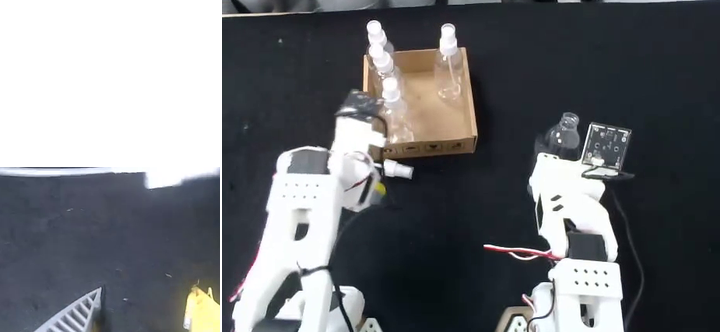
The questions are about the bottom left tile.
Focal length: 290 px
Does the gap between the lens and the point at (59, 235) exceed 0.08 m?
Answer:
yes
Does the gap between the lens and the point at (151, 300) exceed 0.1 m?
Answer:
yes
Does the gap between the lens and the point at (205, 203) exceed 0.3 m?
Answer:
no
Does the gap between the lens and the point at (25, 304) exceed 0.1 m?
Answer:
yes
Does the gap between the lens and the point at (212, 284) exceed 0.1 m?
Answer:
yes
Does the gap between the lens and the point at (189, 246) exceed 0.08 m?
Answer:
yes
